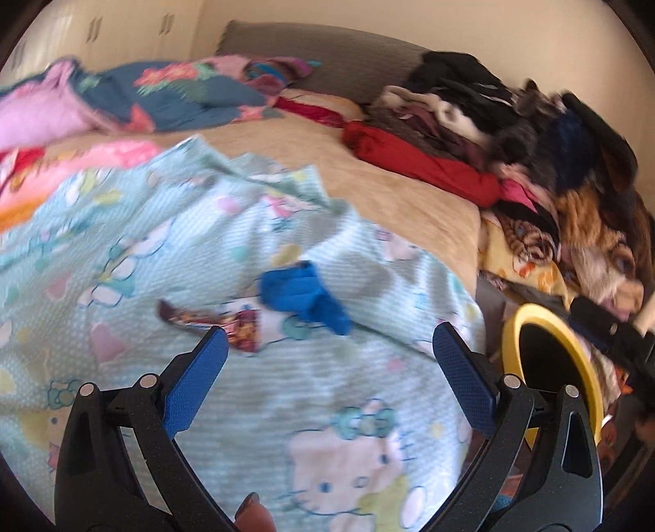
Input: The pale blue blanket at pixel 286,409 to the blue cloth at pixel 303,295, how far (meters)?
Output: 0.088 m.
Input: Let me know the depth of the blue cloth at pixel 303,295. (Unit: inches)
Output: 7.7 in.
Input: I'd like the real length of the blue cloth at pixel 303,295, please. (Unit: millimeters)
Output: 72 mm.
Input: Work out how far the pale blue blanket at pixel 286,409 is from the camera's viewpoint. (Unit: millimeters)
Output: 146 mm.
